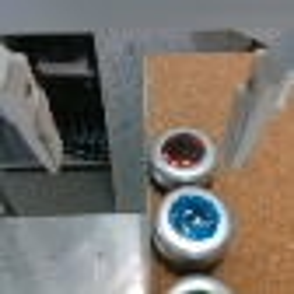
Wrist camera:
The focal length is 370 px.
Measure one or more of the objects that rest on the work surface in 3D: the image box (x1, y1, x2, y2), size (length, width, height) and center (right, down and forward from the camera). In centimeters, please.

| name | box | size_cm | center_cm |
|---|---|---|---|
| silver tin with blue glitter | [150, 186, 231, 270] | [6.6, 6.2, 4.3] | [3.8, 7.4, 32.1] |
| silver tin with blue glitter | [150, 126, 217, 189] | [6.5, 6.5, 4.1] | [3.5, 1.7, 37.1] |

